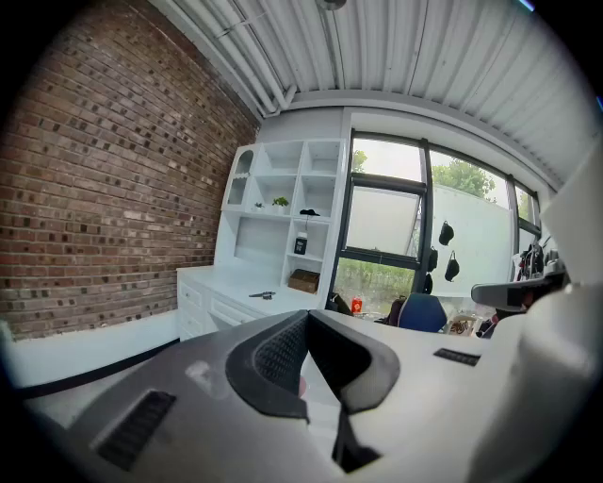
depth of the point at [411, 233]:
1.32 m
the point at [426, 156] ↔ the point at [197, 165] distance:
2.31 m
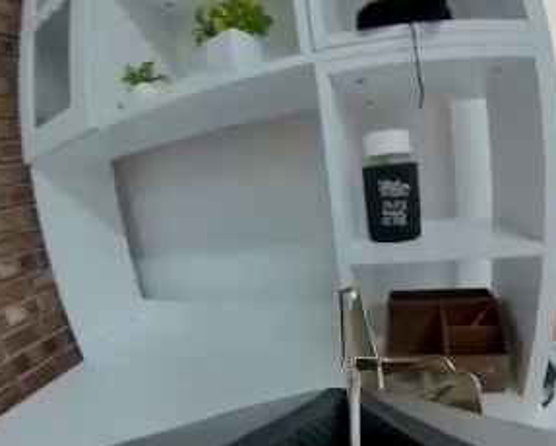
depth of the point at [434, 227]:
0.45 m
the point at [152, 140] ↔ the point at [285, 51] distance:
0.36 m
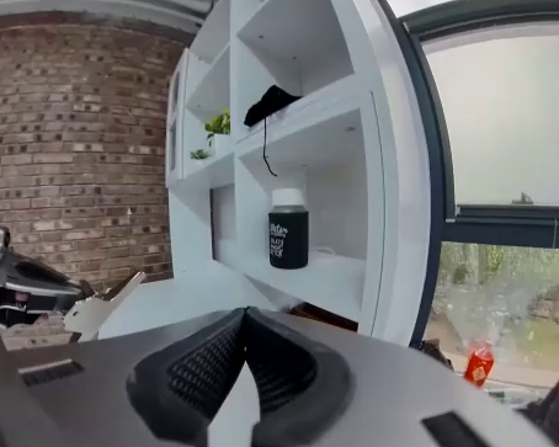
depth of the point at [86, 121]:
0.58 m
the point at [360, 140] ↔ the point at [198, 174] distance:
0.50 m
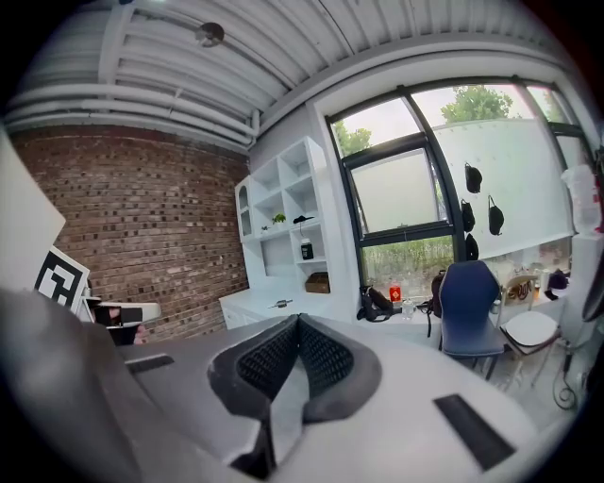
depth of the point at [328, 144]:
1.21 m
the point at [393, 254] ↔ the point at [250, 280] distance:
1.45 m
